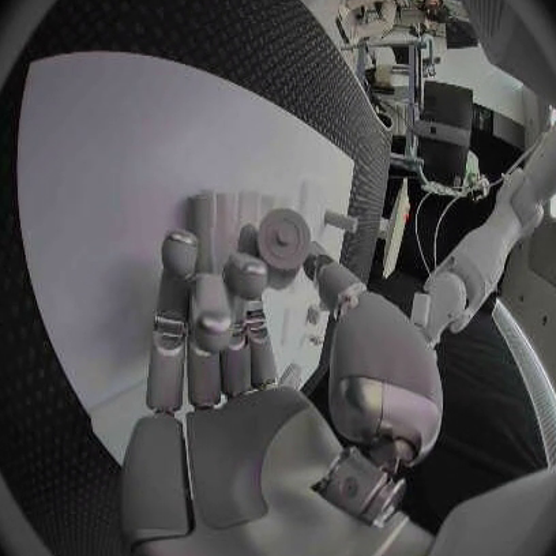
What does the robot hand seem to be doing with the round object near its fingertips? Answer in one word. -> Grasping
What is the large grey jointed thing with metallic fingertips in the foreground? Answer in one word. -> Hand
Is the spot at (222, 210) in front of the spot at (308, 89), as seen from the camera? (Y/N) -> Y
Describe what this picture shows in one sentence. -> A grey robotic hand reaches over a white surface toward a round disc-shaped piece and some other pale parts, with a robot arm and cluttered equipment in the background.
